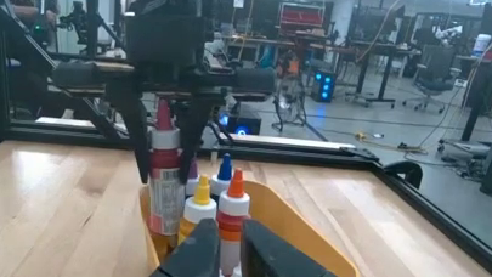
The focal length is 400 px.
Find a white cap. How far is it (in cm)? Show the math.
Location: (233, 205)
Opposite edges: (219, 202), (249, 206)
Apparent size = √((249 − 219)² + (206 − 202)²) = 30 px
Real size ≈ 2.5 cm
Distance = focal length × real size / apparent size = 400 × 2.5 / 30 = 33.3 cm
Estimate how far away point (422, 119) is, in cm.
449.2
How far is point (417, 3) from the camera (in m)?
4.255
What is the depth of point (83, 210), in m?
0.515
